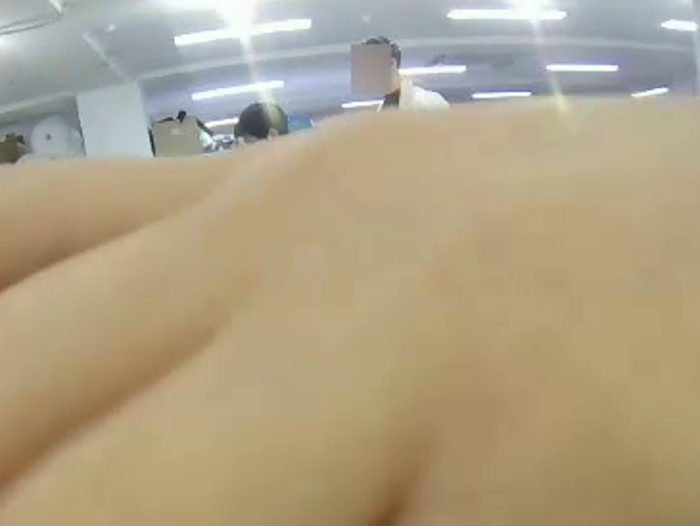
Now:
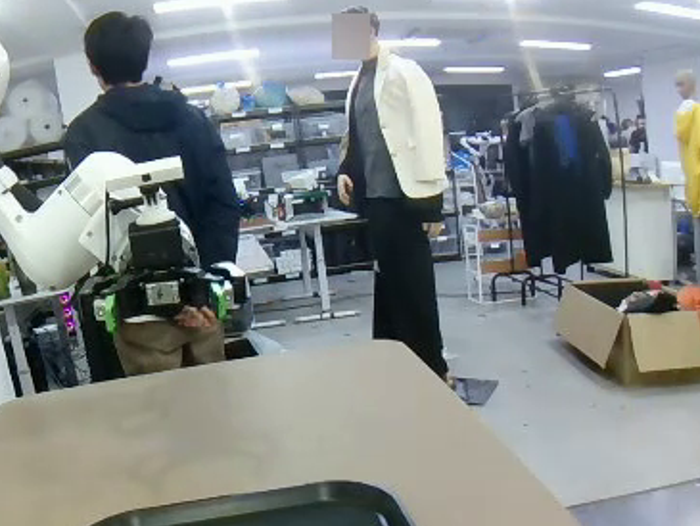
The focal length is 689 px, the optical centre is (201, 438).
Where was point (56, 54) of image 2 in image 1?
[77, 90]
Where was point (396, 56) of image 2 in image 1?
[418, 88]
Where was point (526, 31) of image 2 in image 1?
[552, 54]
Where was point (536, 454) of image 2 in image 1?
hidden
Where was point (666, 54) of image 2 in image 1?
[694, 73]
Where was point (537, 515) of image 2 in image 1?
out of view
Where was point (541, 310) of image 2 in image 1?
hidden
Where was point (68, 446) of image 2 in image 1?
out of view
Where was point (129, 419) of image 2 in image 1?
out of view
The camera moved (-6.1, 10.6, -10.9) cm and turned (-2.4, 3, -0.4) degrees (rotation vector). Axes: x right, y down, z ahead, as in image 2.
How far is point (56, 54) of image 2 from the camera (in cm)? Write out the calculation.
Same point in image 1: (77, 90)
Lens distortion: too large to triangulate
Depth by eye: about 489.7 cm
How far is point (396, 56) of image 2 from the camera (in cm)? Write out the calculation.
Same point in image 1: (418, 88)
Lens distortion: too large to triangulate
Depth by eye: about 243.4 cm
